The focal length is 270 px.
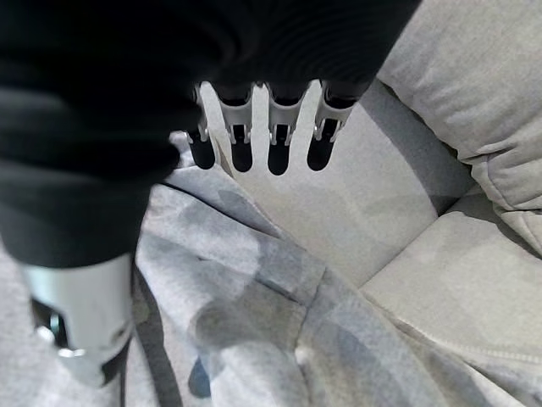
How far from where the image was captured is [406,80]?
0.324 metres

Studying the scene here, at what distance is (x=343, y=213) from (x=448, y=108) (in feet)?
0.598

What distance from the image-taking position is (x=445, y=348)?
25.2 cm

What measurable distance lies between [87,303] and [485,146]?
0.409 metres

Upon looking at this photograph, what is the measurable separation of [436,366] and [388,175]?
30.3 centimetres

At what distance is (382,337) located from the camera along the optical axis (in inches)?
5.98

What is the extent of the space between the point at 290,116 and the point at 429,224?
0.414 metres

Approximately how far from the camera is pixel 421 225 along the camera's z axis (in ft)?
1.471

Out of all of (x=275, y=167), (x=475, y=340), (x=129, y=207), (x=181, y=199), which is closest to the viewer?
(x=129, y=207)

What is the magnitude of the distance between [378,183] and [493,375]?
274mm

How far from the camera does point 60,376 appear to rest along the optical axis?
12.2 cm

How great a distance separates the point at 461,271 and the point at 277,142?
31.6cm

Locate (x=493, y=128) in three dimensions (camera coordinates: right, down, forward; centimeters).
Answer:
(25.9, -9.7, 29.3)

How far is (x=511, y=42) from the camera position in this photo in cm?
25.1

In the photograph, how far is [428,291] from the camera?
13.47 inches

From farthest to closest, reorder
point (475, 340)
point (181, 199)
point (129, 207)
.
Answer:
1. point (475, 340)
2. point (181, 199)
3. point (129, 207)

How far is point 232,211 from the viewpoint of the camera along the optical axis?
22.7 cm

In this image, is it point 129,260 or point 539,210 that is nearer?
point 129,260

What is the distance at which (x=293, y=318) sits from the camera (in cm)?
15.6

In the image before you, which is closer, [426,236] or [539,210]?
[539,210]

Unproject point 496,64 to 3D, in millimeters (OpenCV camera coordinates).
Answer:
(238, -151, 264)

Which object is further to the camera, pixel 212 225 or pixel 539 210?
pixel 539 210

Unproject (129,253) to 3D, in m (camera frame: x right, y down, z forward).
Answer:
(-0.031, 0.009, 0.064)
